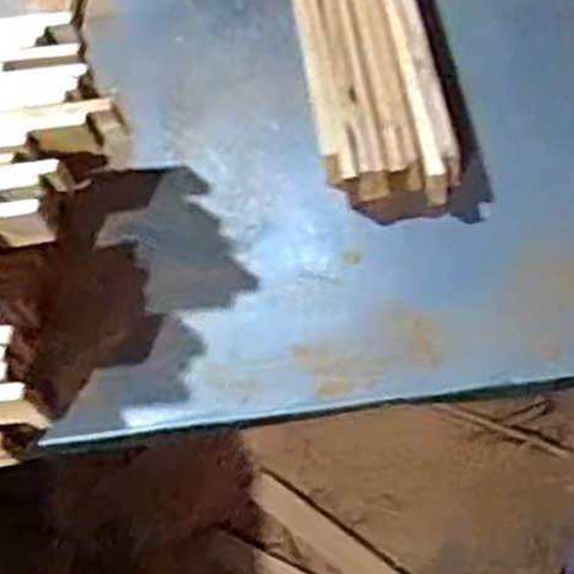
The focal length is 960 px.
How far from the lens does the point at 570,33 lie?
110.2 centimetres

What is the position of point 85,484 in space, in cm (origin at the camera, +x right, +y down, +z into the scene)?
(-30.3, 29.8, 145.9)

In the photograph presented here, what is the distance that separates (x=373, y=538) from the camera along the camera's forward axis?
58.24 inches

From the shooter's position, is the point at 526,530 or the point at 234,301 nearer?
the point at 234,301

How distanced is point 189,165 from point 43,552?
692mm

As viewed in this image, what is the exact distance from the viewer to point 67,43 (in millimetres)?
960

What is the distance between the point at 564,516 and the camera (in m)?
1.483

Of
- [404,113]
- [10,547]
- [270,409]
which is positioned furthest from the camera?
[10,547]

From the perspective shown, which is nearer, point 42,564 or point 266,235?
point 266,235

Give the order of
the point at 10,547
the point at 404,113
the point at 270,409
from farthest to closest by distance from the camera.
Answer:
the point at 10,547 > the point at 404,113 > the point at 270,409

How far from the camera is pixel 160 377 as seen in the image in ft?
3.045

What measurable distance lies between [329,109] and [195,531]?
753mm

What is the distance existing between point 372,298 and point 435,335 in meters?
0.073

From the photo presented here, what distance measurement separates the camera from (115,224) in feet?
3.405

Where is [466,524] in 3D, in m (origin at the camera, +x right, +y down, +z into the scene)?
(0.279, 0.369, 1.482)

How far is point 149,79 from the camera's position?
1.132 metres

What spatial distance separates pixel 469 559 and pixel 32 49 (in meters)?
0.975

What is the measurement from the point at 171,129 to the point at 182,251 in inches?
6.61

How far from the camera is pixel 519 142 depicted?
1.033m

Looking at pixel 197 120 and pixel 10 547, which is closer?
pixel 197 120

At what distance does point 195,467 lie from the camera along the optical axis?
1500mm

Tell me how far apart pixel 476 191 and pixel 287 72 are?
28.9 cm

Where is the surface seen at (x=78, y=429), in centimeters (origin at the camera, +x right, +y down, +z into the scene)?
(-19.5, 13.3, 90.7)
